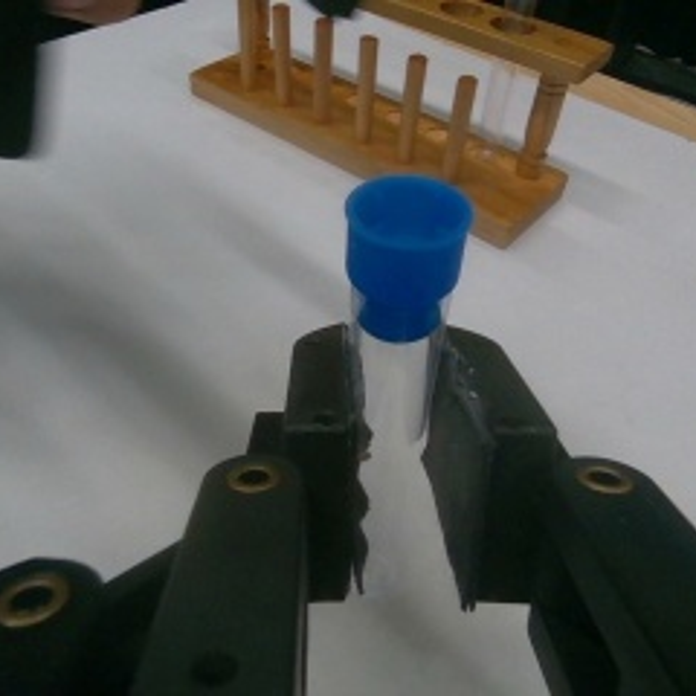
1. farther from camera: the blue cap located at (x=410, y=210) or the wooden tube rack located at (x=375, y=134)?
It would be the wooden tube rack.
